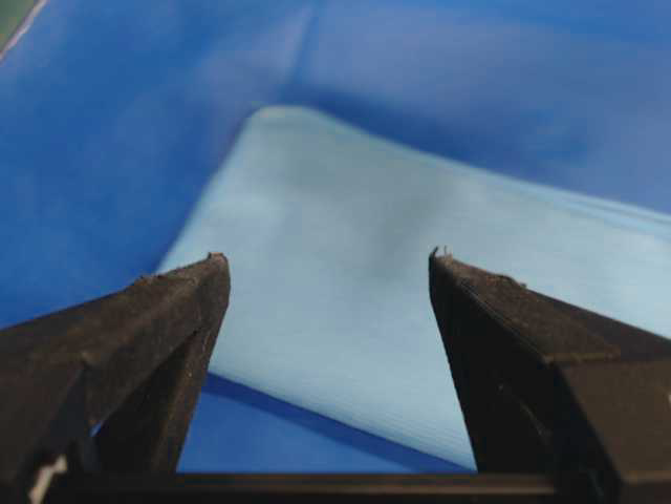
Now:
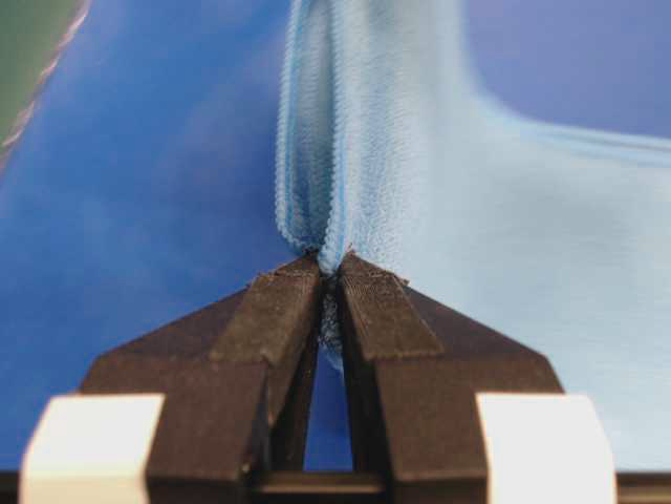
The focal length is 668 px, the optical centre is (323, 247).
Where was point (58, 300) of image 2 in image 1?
out of view
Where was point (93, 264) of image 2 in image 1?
[20, 233]
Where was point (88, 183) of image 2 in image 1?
[25, 167]
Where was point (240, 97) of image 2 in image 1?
[168, 113]
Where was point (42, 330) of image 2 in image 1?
out of view
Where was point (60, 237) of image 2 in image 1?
out of view
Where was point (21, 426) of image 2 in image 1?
out of view
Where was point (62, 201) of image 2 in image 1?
out of view
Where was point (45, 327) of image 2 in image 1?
out of view
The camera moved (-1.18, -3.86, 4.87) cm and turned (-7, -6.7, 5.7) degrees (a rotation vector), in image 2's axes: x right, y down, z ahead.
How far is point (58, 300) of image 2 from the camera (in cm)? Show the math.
In image 1: out of view, so can't triangulate
Depth ≈ 26.1 cm
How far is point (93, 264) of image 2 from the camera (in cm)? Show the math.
In image 1: (20, 233)
Lens distortion: small
Without the rotation = (20, 233) rotated by (7, 6.7, -5.7) degrees = (104, 179)
Parallax in y = 179 - 264 = -85 px
Pixels from centre = 179 - 247 = -68 px
Depth = (focal length × move down - pixels from centre × move ahead) / parallax = (668 × (-3.86) - (-68) × 4.87) / (-85) = (-2578.48 - (-331.16)) / (-85) = -2247.32 / (-85) = 26.4 cm
